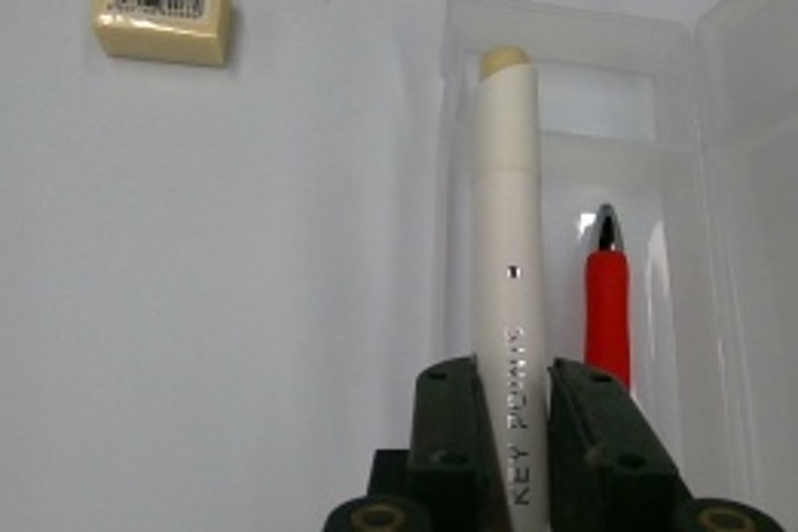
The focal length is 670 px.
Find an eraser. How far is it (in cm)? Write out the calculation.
Position in the image: (151, 29)
Opposite edges: (96, 32), (227, 32)
Size in pixels = 227 − 96 = 131 px
Real size ≈ 3.4 cm
Depth = focal length × real size / size in pixels = 670 × 3.4 / 131 = 17.4 cm
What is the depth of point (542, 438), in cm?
8.9
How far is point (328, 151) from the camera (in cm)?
18.6
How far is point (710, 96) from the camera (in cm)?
20.9
